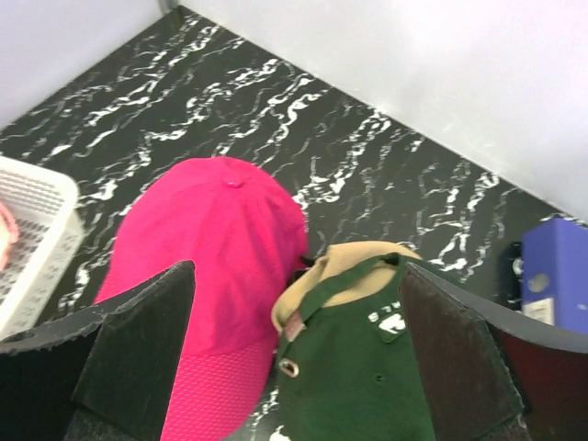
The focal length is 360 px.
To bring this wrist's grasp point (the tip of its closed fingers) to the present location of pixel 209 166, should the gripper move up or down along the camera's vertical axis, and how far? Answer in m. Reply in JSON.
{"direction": "up", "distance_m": 0.069}

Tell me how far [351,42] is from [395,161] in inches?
8.15

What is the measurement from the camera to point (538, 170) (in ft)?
1.818

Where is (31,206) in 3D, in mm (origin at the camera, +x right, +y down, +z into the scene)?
(-386, -26, 517)

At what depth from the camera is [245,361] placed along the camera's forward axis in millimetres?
320

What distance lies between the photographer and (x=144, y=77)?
2.215 feet

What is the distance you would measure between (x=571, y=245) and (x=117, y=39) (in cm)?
85.9

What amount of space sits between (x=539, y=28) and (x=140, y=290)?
0.515 metres

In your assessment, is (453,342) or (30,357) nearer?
(30,357)

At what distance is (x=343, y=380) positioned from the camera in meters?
0.239

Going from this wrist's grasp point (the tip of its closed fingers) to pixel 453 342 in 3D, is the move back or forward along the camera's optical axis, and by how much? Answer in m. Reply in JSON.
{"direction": "back", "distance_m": 0.052}

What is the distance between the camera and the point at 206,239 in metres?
0.270

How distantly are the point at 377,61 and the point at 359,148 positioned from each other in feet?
0.466

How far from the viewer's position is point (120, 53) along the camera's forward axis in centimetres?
70.1

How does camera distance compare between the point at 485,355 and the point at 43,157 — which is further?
the point at 43,157

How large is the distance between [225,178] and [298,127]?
0.373 m

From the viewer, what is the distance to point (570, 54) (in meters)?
0.417

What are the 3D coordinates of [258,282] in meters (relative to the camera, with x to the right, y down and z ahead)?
(-0.031, 0.047, 0.290)

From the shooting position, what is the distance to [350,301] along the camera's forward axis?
26.4 cm

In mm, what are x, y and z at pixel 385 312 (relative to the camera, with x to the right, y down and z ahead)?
(61, 61, 249)

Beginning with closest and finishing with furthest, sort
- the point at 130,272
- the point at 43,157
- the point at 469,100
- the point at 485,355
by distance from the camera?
the point at 485,355
the point at 130,272
the point at 469,100
the point at 43,157

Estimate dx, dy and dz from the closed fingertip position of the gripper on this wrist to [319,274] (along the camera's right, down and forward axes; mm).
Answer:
(20, 22, 149)

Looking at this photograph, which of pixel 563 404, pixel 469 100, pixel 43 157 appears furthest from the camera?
pixel 43 157

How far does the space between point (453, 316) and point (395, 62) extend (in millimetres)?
555

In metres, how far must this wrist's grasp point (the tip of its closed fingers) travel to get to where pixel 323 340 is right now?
0.128

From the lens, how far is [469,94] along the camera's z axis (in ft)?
1.734

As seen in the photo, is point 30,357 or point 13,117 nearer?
point 30,357
